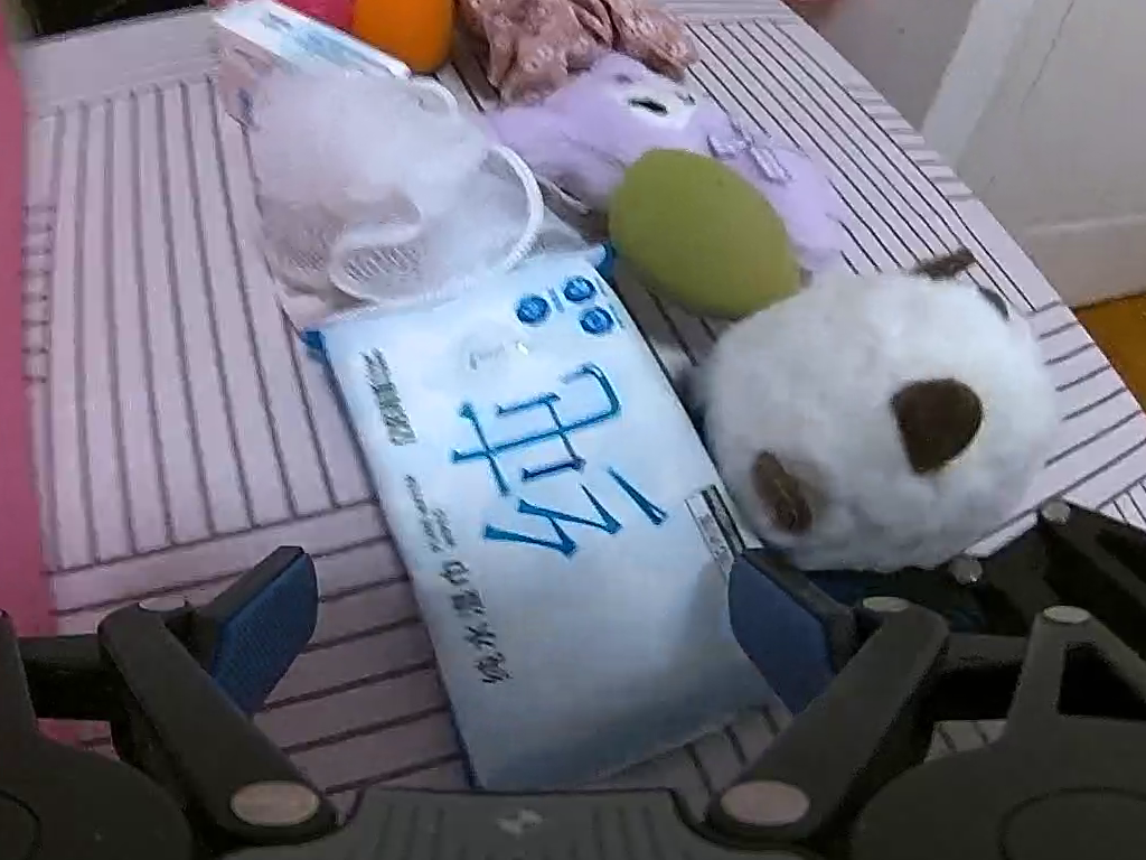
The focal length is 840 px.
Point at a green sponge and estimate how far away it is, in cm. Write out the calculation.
Location: (687, 223)
Edge pixels: (652, 289), (754, 187)
Span in pixels = sqrt((754 - 652)**2 + (289 - 187)**2) = 144 px
Actual span ~ 3.8 cm
Distance = focal length * actual span / span in pixels = 840 * 3.8 / 144 = 22.2 cm
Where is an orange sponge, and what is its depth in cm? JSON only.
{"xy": [407, 6], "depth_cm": 27.0}
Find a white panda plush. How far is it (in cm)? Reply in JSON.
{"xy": [881, 420], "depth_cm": 14.5}
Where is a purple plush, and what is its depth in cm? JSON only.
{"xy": [619, 112], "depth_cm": 22.9}
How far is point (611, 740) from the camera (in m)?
0.15
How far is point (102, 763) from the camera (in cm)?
5.9
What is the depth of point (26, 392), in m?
0.20
